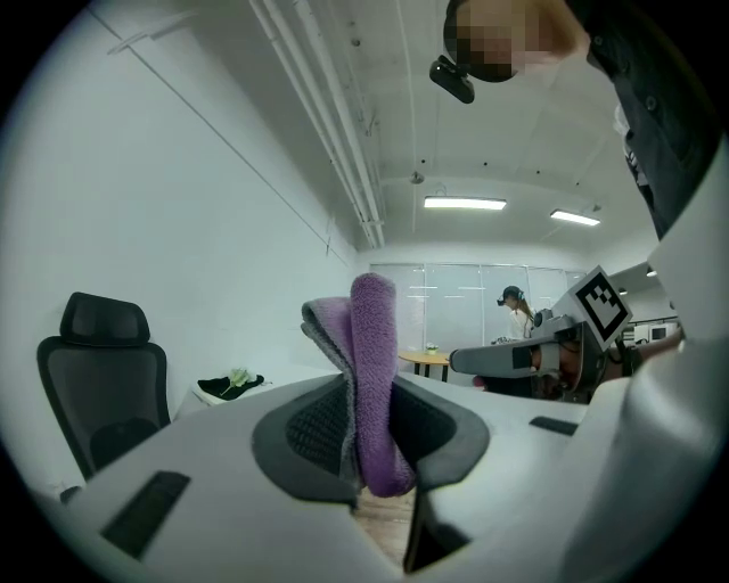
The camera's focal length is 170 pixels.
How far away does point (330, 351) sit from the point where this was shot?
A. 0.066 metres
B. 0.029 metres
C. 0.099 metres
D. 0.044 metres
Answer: C. 0.099 metres
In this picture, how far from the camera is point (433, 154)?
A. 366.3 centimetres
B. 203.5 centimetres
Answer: B. 203.5 centimetres
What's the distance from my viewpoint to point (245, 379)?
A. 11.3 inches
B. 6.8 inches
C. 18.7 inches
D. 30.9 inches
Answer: D. 30.9 inches
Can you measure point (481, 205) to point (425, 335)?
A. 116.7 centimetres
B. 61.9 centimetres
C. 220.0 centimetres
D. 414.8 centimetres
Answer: C. 220.0 centimetres
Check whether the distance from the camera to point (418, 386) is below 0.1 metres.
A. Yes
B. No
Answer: A. Yes
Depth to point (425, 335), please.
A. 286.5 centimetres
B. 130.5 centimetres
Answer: A. 286.5 centimetres
